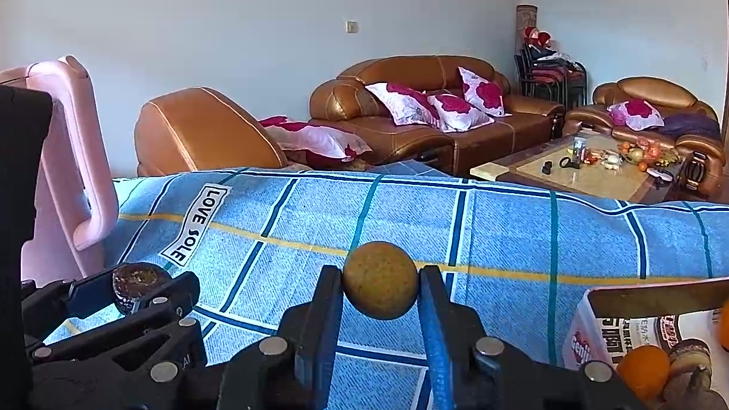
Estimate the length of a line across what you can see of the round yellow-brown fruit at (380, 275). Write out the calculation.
Physical size ≈ 2.5 cm
Edge pixels: (380, 242), (380, 319)
Size in the image = 319 − 242 = 77 px
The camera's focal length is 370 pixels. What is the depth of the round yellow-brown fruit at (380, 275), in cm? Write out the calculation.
Depth = focal length × physical size ÷ size in the image = 370 × 2.5 ÷ 77 = 12.0 cm
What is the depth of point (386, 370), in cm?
20.0
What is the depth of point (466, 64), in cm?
308.1
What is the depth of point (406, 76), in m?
2.637
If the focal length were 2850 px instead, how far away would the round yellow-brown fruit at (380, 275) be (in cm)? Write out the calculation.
Depth = focal length × physical size ÷ size in the image = 2850 × 2.5 ÷ 77 = 92.5 cm
